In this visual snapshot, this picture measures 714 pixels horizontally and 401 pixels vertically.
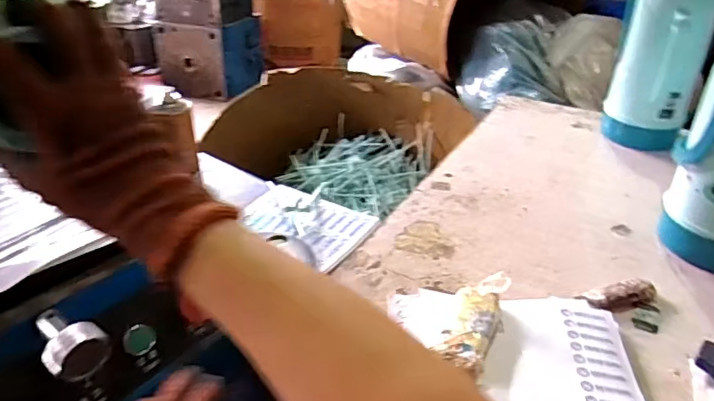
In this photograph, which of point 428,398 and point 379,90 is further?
point 379,90

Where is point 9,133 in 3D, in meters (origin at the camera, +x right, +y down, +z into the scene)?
(-0.182, -0.036, 0.286)

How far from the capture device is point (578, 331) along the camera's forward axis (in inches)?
24.27

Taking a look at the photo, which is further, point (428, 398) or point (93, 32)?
point (93, 32)

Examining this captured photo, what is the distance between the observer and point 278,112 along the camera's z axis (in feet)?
4.58

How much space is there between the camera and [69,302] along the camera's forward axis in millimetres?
524

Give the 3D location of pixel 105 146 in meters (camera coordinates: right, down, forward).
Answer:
(-0.133, -0.029, 0.288)

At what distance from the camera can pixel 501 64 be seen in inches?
58.30

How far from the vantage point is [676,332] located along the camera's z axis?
644 mm

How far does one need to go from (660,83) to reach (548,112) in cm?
29.5

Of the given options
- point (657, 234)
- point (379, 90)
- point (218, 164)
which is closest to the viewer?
point (657, 234)

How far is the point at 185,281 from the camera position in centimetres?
26.9

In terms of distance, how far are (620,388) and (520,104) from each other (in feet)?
2.91

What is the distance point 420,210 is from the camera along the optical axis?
0.86 meters

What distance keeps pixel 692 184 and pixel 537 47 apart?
94.5cm

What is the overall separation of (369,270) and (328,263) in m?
0.06

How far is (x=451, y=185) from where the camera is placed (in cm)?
94.8

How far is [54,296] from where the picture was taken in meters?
0.52

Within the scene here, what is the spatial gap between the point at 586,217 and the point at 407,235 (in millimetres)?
312

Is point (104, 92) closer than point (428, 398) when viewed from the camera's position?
No

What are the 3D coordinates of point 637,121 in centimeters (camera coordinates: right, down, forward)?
(60.0, -17.0, 109.4)

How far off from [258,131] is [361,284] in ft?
2.54

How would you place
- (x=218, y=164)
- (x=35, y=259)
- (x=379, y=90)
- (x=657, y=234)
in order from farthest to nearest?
(x=379, y=90), (x=218, y=164), (x=657, y=234), (x=35, y=259)
